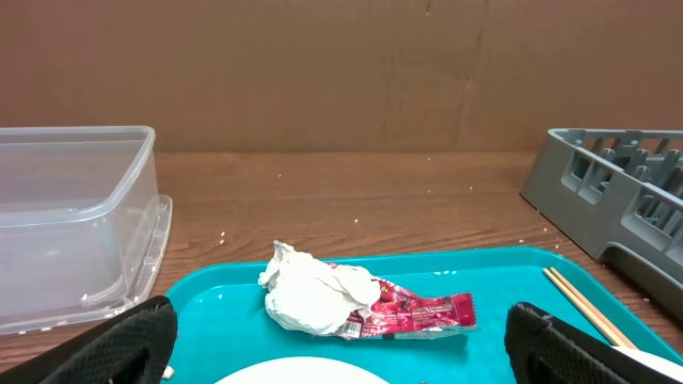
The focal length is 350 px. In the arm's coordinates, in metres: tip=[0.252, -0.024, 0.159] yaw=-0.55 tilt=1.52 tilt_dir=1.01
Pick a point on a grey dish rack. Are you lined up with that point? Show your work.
Grey dish rack: pixel (603, 188)
Going straight down, the gripper lands: below the image
Error right in the image ≈ 0.320 m
Error up in the image ≈ 0.293 m
Image right, in the arm's axes = (cos(yaw), sin(yaw)) = (cos(-0.55), sin(-0.55)) = (0.853, -0.523)
Image up, in the arm's axes = (-sin(yaw), cos(yaw)) = (0.523, 0.853)
Move = error right × image right + error up × image up = 0.320 × (0.853, -0.523) + 0.293 × (0.523, 0.853) = (0.426, 0.083) m
New position = tip + move = (0.252, -0.024) + (0.426, 0.083) = (0.678, 0.059) m
Length of the move = √(0.426² + 0.083²) = 0.434 m
Lined up (within 0.02 m)? 0.434 ≥ 0.02, so no
